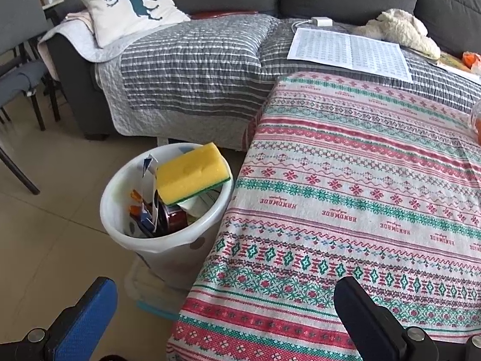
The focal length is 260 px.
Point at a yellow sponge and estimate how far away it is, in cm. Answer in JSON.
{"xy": [201, 169], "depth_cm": 30.4}
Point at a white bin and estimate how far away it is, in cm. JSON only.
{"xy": [175, 258], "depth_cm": 30.7}
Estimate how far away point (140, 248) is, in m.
0.281
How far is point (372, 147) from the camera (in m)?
0.346
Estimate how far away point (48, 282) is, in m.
0.563
